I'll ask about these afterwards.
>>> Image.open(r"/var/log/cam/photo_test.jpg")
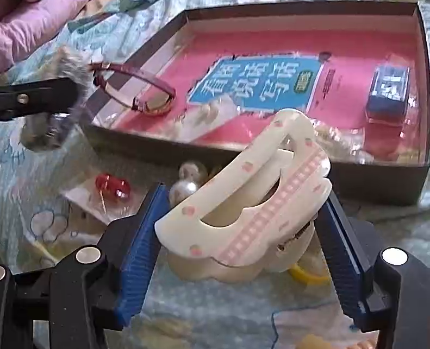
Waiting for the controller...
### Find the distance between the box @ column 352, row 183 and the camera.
approx. 0.188 metres

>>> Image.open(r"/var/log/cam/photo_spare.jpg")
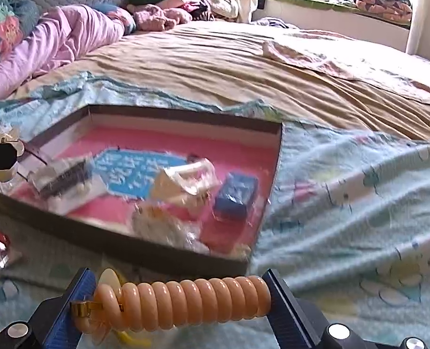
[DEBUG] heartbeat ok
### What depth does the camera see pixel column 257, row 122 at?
approx. 0.359 metres

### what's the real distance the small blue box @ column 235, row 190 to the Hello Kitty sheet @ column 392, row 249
approx. 0.148 metres

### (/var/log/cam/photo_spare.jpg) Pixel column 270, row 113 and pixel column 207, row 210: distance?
approx. 0.227 metres

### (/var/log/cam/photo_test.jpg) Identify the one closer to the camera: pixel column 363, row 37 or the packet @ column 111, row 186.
the packet @ column 111, row 186

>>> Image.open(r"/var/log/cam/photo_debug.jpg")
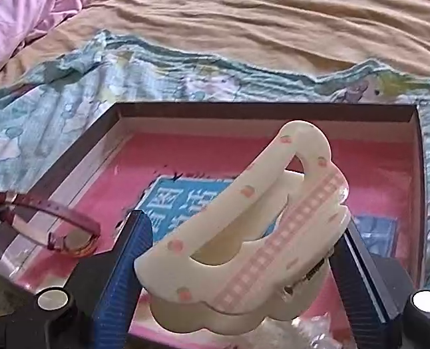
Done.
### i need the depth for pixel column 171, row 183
approx. 0.354 metres

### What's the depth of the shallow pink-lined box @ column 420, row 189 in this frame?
approx. 0.246 metres

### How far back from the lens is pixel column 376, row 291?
approx. 0.085 metres

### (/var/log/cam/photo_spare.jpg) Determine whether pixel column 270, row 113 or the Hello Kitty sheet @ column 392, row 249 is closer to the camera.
the Hello Kitty sheet @ column 392, row 249

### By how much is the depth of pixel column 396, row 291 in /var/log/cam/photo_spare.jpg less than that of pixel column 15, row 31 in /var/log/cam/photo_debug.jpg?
0.572 metres

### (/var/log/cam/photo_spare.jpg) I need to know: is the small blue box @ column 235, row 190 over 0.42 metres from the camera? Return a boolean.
false

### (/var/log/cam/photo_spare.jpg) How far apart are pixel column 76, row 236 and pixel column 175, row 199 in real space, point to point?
approx. 0.088 metres

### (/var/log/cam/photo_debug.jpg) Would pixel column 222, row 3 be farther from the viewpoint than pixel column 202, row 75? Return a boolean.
true

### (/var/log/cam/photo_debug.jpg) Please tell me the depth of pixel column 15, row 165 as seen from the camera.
approx. 0.458 metres

